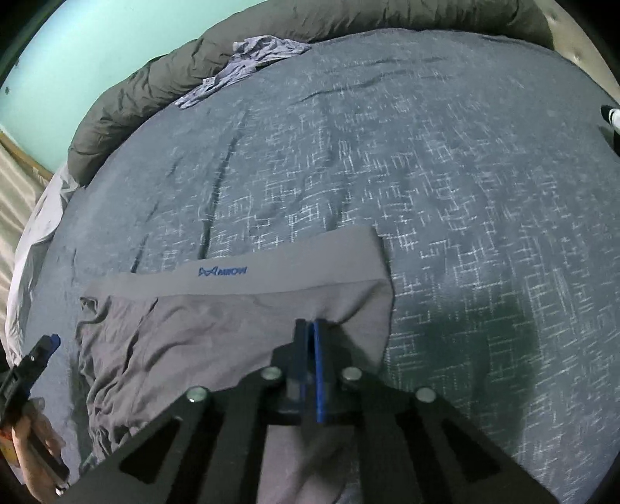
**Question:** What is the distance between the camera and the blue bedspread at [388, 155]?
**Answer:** 16.3 cm

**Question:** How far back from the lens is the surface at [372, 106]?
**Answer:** 20.0 cm

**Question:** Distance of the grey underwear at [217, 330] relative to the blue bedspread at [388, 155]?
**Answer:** 17.6 cm

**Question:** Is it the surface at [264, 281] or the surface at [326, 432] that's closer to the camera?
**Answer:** the surface at [326, 432]

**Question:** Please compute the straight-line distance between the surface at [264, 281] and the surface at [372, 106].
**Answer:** 20.4 cm

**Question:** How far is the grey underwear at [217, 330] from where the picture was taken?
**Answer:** 14.1 cm

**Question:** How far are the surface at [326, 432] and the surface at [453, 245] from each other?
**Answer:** 12.4 cm

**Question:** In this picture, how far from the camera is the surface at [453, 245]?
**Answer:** 12.2 cm

